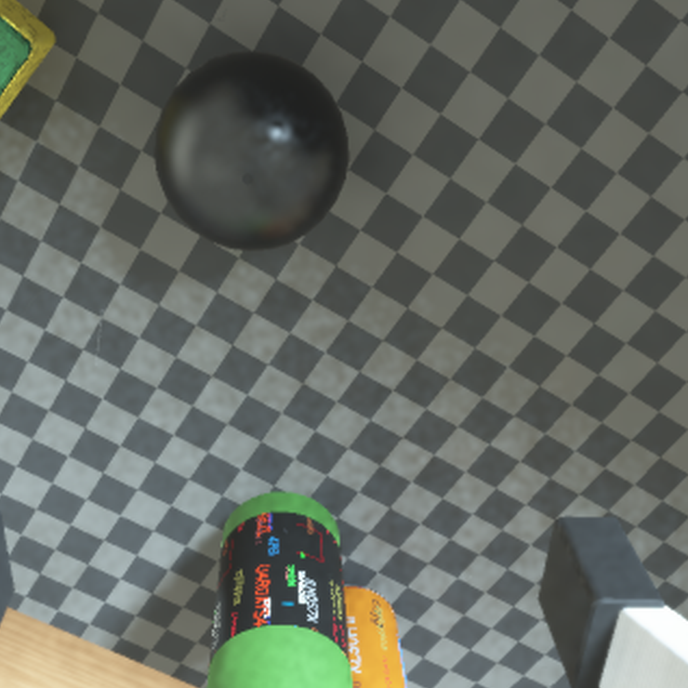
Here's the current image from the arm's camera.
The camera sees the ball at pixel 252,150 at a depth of 24.4 centimetres.
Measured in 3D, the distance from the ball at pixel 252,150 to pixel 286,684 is 18.7 centimetres.
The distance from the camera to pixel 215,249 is 32.6 centimetres.
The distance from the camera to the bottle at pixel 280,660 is 29.3 centimetres.
